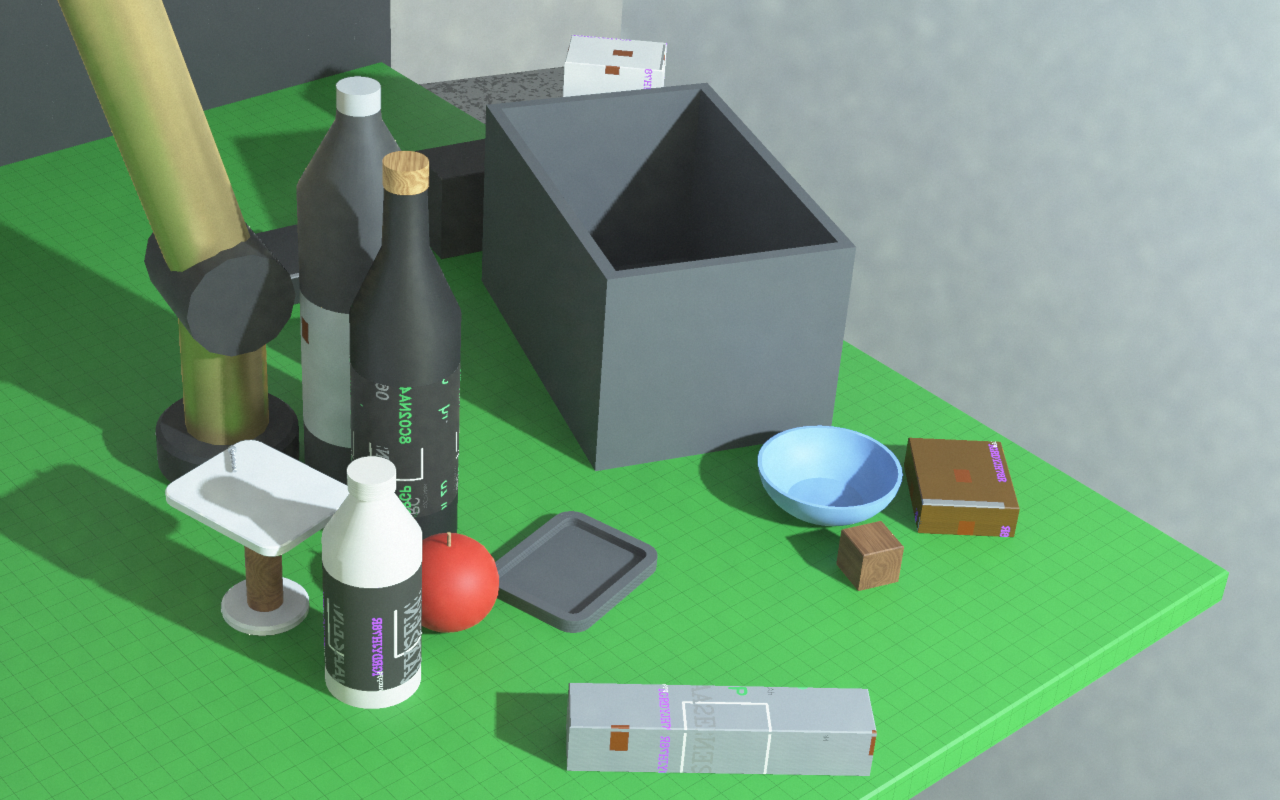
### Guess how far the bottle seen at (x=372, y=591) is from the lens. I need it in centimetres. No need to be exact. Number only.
129

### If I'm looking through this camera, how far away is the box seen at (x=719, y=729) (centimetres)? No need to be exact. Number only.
129

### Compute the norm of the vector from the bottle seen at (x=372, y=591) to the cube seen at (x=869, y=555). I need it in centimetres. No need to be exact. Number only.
37

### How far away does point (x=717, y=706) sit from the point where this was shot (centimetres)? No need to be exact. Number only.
131

